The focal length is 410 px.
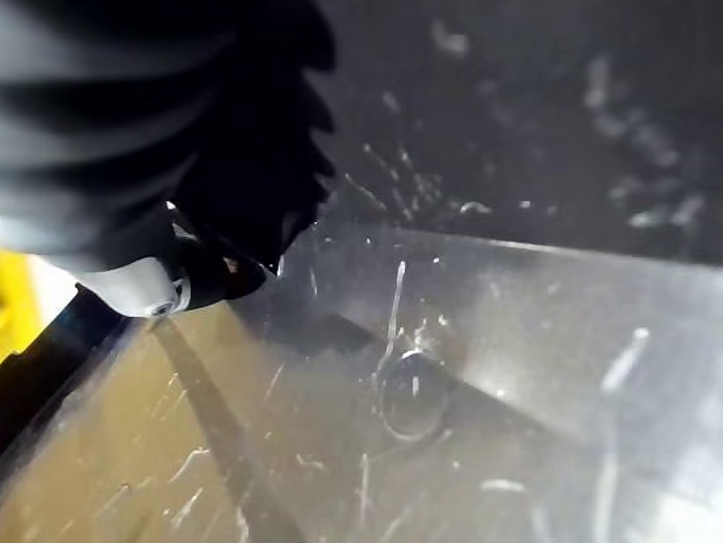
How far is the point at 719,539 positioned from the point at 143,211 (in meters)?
0.137

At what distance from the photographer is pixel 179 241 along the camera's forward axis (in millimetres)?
119

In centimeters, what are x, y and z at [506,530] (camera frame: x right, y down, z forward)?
(3.5, 6.3, 10.0)

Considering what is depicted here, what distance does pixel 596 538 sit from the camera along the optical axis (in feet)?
0.274

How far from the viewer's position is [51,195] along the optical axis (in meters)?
0.067

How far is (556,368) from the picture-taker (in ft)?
0.309

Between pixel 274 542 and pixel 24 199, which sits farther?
pixel 274 542

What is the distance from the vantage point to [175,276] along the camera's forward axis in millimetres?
109

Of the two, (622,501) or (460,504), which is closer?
(622,501)

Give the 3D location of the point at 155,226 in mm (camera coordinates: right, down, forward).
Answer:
(-45, -10, 92)

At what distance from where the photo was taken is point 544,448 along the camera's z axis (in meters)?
0.087

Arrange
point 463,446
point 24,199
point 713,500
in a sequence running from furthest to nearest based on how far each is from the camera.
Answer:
point 463,446 > point 713,500 > point 24,199

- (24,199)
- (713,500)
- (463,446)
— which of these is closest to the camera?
(24,199)

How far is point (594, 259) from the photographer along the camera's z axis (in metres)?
0.101

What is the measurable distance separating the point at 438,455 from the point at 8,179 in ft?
0.368

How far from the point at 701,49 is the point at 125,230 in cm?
11.6

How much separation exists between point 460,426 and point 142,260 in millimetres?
94

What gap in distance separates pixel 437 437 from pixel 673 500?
54 mm

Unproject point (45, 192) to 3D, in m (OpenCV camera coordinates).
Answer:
(-0.050, -0.013, 0.067)

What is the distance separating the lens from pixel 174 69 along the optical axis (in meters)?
0.061

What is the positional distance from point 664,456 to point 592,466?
0.039 ft

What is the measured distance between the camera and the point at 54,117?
0.057m

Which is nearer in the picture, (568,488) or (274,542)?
(568,488)
